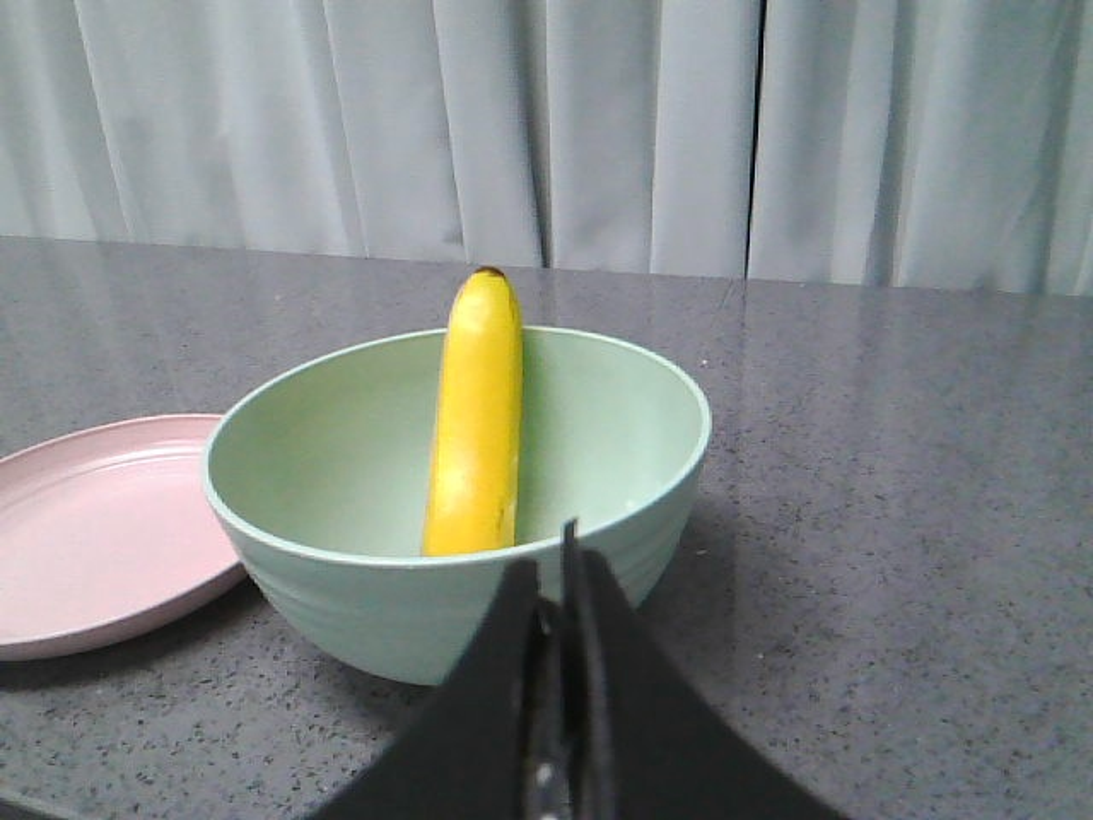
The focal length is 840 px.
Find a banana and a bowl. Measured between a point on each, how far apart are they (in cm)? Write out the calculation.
Banana: at (480, 400), depth ≈ 38.1 cm
Bowl: at (316, 462), depth ≈ 39.2 cm
Gap in the image plane ≈ 8.2 cm
Depth gap = 39.2 - 38.1 = 1.1 cm
Straight-line distance = sqrt(gap in the image plane^2 + depth gap^2) = sqrt(8.2^2 + 1.1^2) = 8.3 cm
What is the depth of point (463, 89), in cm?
78.6
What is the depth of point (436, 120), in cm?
81.6
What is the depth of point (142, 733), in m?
0.325
